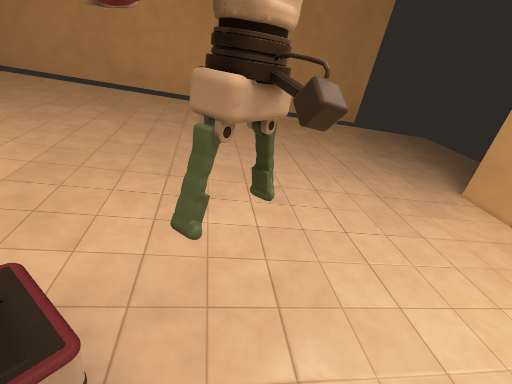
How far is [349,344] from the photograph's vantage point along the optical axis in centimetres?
109.2

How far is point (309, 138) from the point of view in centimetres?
391.3

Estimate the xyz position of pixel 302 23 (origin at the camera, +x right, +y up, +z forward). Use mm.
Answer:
(802, 2905, 4815)

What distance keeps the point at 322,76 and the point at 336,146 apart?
85.28 inches

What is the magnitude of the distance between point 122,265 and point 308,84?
4.243 ft

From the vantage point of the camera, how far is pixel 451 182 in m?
3.283

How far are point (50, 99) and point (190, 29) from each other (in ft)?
8.099

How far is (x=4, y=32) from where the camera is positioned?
14.046 ft

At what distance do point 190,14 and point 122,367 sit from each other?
504.2 centimetres

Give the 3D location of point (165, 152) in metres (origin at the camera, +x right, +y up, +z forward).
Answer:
(-0.807, 0.352, 2.491)

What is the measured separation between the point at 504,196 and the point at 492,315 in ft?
5.326

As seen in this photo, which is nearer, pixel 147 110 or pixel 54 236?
pixel 54 236

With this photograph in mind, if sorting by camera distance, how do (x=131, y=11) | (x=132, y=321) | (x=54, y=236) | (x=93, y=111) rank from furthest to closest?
(x=131, y=11) > (x=93, y=111) > (x=54, y=236) > (x=132, y=321)

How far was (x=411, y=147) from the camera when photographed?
15.236 ft

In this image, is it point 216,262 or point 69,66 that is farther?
point 69,66

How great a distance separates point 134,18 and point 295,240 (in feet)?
15.283

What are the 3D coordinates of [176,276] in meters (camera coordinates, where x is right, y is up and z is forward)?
(-0.352, -0.375, 1.238)

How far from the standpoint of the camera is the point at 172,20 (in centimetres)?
452.2

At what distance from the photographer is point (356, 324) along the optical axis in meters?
1.185

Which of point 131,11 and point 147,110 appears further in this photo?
point 131,11

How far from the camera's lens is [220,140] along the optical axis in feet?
0.712

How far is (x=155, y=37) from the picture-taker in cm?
459.8

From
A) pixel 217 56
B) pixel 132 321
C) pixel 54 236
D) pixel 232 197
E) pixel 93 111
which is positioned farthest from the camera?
pixel 93 111
